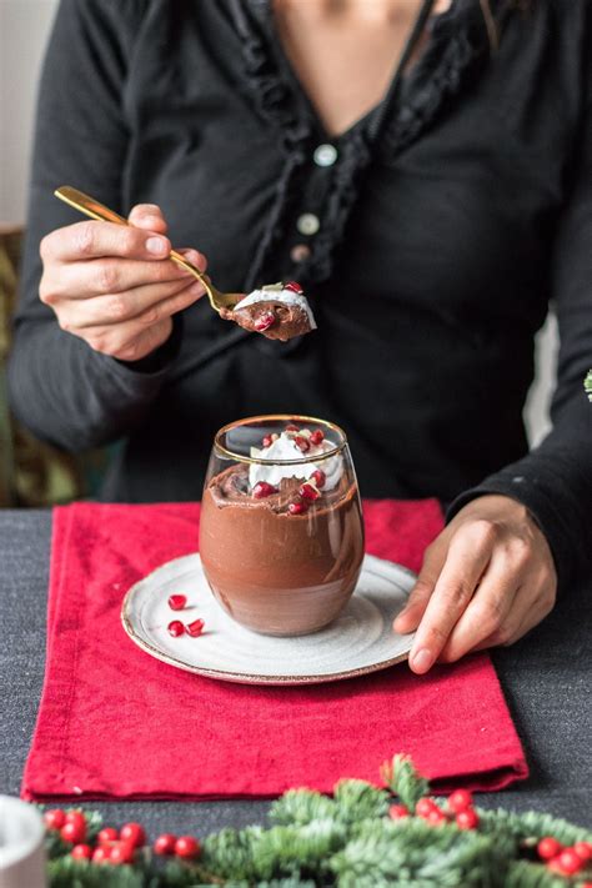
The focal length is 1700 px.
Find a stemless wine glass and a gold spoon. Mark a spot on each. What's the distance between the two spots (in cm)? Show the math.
Stemless wine glass: pixel (282, 522), depth ≈ 91.5 cm
Gold spoon: pixel (174, 255), depth ≈ 99.5 cm
Offset in the image plane ≈ 16.6 cm
Depth offset = 99.5 − 91.5 = 8.0 cm
Distance = √(offset in the image plane² + depth offset²) = √(16.6² + 8.0²) = 18.4 cm
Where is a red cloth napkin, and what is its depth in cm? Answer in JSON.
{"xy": [235, 722], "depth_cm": 86.5}
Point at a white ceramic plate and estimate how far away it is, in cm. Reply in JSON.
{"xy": [269, 652], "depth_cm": 92.0}
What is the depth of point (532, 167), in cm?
126.2
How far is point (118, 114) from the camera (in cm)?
128.3
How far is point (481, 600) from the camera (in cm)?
92.6
